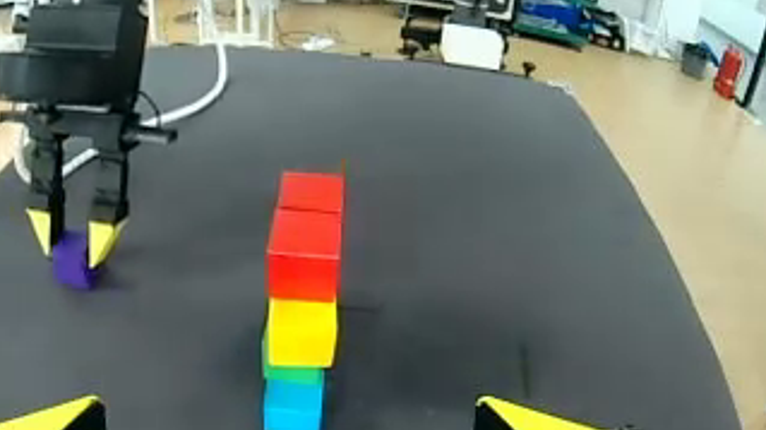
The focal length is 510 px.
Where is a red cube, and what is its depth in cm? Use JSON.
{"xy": [306, 239], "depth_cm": 22.1}
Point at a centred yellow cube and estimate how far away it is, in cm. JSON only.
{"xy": [301, 327], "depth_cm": 22.7}
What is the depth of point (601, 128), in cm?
222.4
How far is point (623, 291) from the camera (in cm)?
36.0
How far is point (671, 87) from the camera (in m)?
2.916
